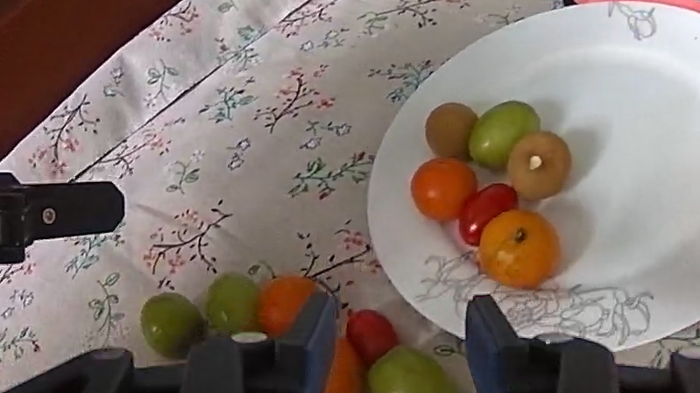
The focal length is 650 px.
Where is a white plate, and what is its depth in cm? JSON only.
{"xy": [682, 126], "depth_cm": 28.7}
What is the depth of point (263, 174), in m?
0.369
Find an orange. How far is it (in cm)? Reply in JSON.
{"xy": [517, 253], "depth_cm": 24.9}
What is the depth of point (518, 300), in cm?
25.5
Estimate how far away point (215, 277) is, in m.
0.324
